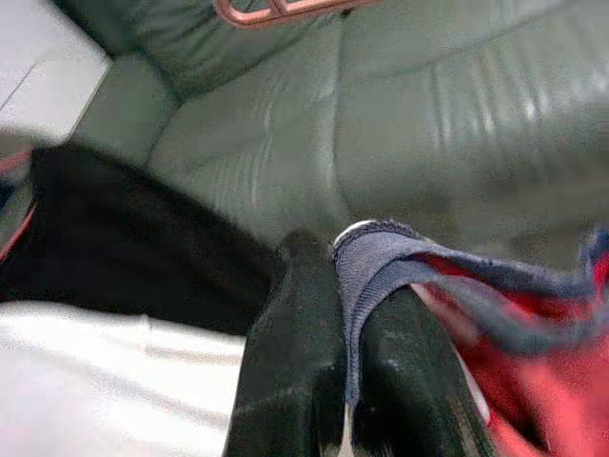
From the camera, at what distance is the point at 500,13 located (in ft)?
1.860

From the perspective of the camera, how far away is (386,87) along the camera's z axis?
0.635 metres

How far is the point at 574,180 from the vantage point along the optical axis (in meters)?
0.479

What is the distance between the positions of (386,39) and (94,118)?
708 mm

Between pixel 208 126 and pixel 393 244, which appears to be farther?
pixel 208 126

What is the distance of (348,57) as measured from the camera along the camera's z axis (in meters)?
0.751

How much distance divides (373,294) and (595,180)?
54.0 centimetres

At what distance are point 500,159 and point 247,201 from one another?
402 millimetres

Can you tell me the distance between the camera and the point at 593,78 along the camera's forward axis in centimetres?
43.9

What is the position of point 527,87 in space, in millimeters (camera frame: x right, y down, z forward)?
(273, -173, 478)

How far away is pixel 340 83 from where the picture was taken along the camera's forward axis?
0.721m

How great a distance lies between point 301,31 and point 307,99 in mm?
235

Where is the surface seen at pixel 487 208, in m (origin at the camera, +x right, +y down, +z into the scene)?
(0.251, -0.026, 0.538)

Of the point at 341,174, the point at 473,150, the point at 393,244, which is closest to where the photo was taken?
the point at 393,244

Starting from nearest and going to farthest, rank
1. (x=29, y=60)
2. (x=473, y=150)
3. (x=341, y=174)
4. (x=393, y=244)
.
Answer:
(x=393, y=244)
(x=473, y=150)
(x=341, y=174)
(x=29, y=60)

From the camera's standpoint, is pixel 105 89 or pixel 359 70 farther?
pixel 105 89

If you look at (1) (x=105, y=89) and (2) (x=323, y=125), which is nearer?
(2) (x=323, y=125)

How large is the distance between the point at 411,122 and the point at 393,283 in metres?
0.528

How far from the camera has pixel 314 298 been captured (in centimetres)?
6.4

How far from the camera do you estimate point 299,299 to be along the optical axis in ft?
0.211

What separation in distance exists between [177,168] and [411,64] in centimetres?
55.2

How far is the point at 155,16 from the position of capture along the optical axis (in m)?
0.904

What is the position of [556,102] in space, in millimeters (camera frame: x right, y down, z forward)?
(292, -146, 452)
